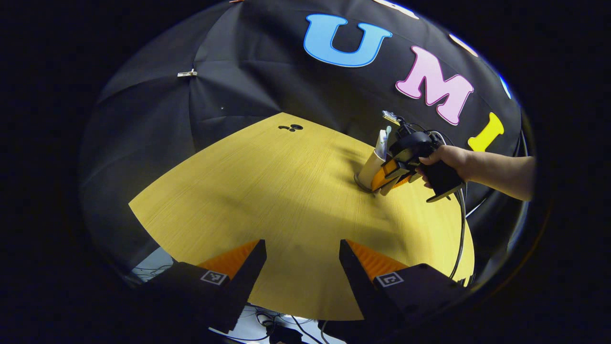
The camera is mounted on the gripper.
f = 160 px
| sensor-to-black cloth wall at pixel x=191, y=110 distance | 46 cm |
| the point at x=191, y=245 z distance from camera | 16 cm |
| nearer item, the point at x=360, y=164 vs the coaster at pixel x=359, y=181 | the coaster at pixel x=359, y=181 |
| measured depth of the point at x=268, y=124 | 54 cm |
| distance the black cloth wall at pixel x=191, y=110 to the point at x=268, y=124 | 37 cm |
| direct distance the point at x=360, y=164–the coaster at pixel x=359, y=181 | 11 cm |
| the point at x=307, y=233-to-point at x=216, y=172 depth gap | 4 cm |
